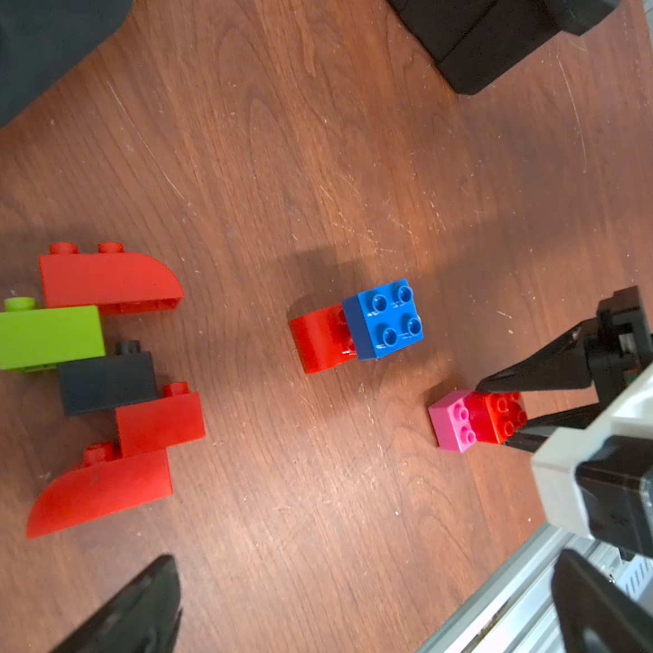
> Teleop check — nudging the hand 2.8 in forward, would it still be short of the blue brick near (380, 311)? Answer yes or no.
yes
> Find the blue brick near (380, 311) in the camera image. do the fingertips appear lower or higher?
lower
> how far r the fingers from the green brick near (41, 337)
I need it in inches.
roughly 5.5 in
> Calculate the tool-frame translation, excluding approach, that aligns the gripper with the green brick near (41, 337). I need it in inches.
left 4.8 in; up 1.1 in
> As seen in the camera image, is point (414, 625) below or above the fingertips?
below
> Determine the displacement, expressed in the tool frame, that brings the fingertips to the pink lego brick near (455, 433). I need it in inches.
right 2.3 in; down 3.1 in; forward 5.7 in
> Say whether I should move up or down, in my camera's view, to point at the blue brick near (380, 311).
up
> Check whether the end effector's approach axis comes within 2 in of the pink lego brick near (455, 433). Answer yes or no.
no
